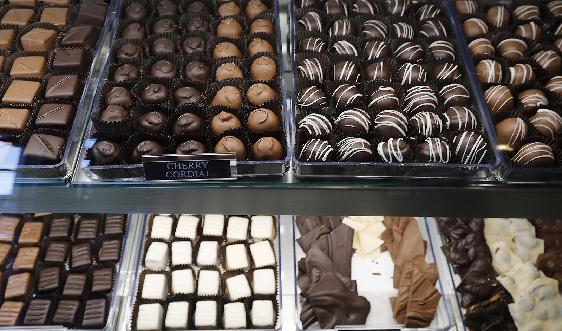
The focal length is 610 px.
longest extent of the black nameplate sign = 6 centimeters
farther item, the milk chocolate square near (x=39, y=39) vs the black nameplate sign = the milk chocolate square
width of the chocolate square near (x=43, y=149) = 3 centimeters
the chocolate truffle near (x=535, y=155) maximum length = 3 centimeters
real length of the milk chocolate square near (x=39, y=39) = 3 centimeters
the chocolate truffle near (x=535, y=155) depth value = 44 centimeters
